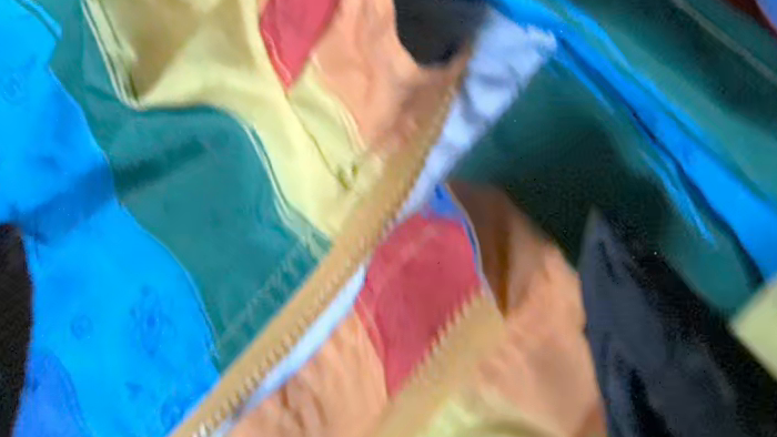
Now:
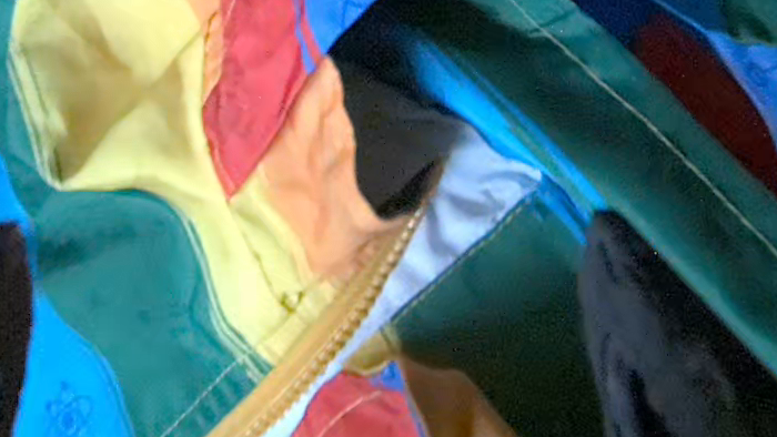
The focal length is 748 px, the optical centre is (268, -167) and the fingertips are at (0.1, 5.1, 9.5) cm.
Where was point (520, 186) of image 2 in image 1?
[537, 55]
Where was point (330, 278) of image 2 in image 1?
[379, 151]
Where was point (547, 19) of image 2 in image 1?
out of view
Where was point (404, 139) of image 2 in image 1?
[436, 24]
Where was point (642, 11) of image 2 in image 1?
out of view
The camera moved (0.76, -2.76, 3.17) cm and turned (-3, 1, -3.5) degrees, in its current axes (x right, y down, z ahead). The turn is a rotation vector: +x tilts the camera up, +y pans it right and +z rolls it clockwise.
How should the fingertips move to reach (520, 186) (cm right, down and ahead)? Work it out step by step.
Same point in image 1: (537, 55)
Lens distortion: small
Corrected for the turn = (537, 55) rotated by (3, -1, 3.5) degrees = (506, 27)
Shift in y = 27 − 186 = -159 px
Pixels from centre = 27 − (-167) = 194 px
Depth = (focal length × move down − pixels from centre × move ahead) / shift = (748 × (-2.76) − 194 × 3.17) / (-159) = (-2064.48 − 614.98) / (-159) = -2679.46 / (-159) = 16.9 cm
Right of the camera ≈ 5.7 cm
Down from the camera ≈ 7.5 cm
From the fingertips = (right, down, depth) − fingertips = (5.7, 7.5, 16.9) − (0.1, 5.1, 9.5) = (5.6, 2.4, 7.4) cm
Is that point where the fingertips would close? no
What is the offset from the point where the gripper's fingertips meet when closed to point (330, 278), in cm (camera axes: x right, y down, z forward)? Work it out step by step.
Same point in image 1: (379, 151)
Lens distortion: small
Corrected for the turn = (379, 151) rotated by (3, -1, 3.5) degrees = (346, 111)
Shift in y = 111 − 278 = -167 px
Pixels from centre = 111 − (-167) = 278 px
Depth = (focal length × move down − pixels from centre × move ahead) / shift = (748 × (-2.76) − 278 × 3.17) / (-167) = (-2064.48 − 881.26) / (-167) = -2945.74 / (-167) = 17.6 cm
Right of the camera ≈ 1.5 cm
Down from the camera ≈ 9.8 cm
From the fingertips = (right, down, depth) − fingertips = (1.5, 9.8, 17.6) − (0.1, 5.1, 9.5) = (1.4, 4.7, 8.1) cm
Is that point where the fingertips would close? no
